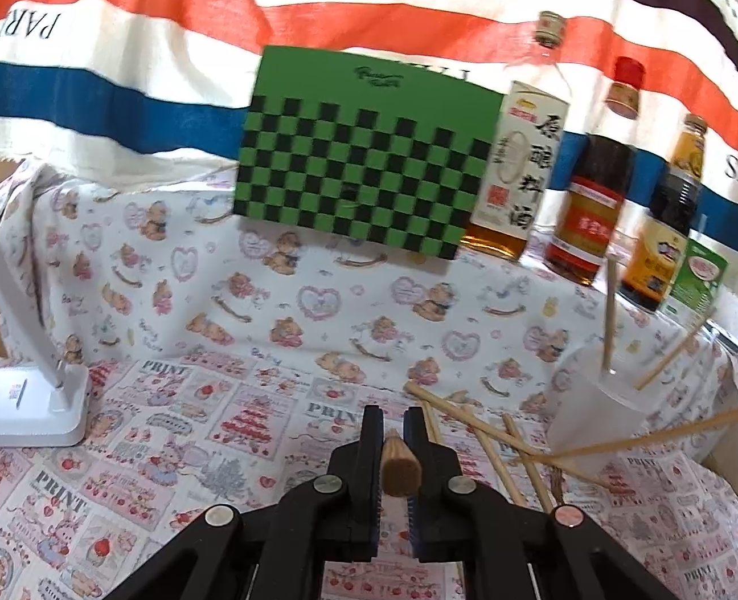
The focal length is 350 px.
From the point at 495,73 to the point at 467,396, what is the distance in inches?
13.73

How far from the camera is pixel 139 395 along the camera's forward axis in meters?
0.25

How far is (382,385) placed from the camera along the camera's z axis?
1.079 feet

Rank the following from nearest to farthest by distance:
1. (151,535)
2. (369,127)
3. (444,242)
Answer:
(151,535), (369,127), (444,242)

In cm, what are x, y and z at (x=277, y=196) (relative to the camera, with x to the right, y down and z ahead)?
(-6.7, -7.5, 23.9)

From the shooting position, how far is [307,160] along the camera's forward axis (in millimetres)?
227

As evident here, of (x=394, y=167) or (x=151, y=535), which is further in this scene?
(x=394, y=167)

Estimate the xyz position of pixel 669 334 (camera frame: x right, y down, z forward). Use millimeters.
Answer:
(344, 32, 289)

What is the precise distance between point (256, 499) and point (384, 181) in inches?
8.93

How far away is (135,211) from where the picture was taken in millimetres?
266

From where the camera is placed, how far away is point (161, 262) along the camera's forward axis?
0.938 feet

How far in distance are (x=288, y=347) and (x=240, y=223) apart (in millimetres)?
119

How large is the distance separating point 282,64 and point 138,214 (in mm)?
187

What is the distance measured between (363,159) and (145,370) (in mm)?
272

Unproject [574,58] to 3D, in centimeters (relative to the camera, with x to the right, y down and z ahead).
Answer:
(19.6, -24.6, 24.0)

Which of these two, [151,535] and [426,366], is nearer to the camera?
[151,535]

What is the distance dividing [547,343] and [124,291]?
0.43 metres

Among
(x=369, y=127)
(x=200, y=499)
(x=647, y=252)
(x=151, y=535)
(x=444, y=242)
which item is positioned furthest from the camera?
(x=647, y=252)

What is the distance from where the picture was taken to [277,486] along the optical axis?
20.1cm

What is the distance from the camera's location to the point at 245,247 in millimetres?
275

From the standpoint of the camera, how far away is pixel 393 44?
28.8 centimetres

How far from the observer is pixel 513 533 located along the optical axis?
5.6 centimetres

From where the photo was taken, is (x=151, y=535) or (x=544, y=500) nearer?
(x=151, y=535)
